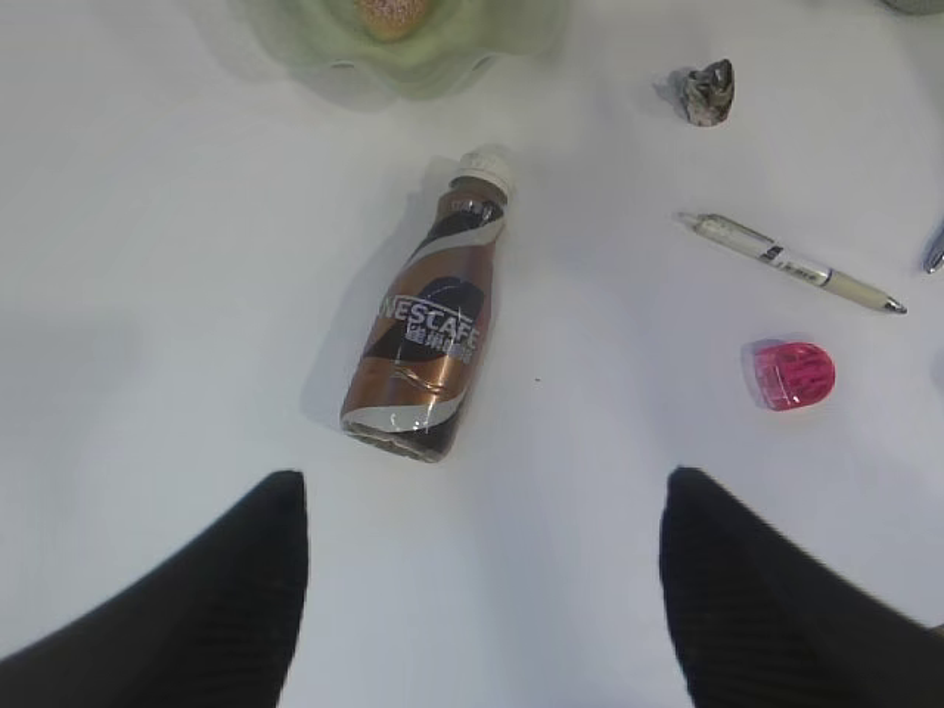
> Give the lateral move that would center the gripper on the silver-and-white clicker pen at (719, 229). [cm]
14.3 right
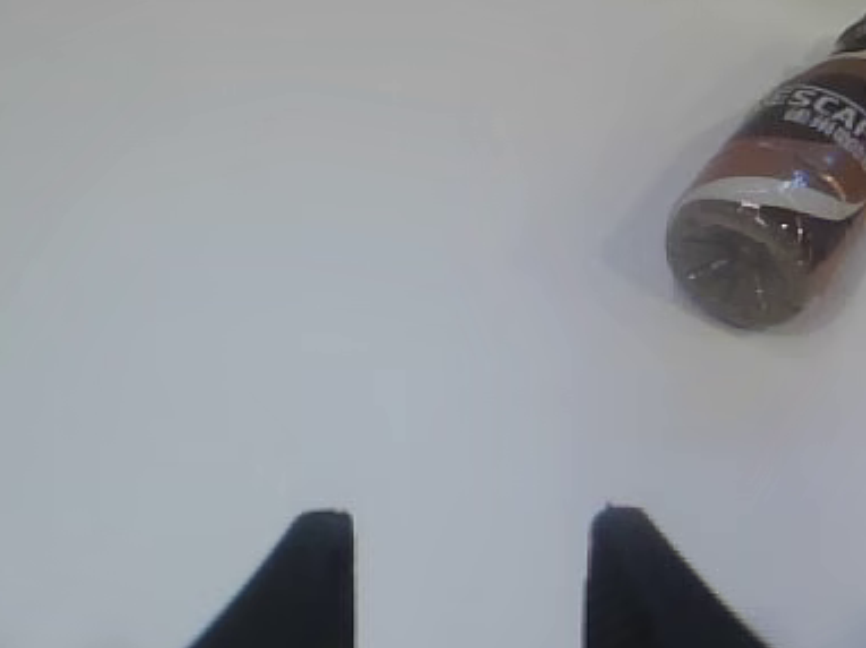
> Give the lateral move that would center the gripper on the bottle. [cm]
10.1 right
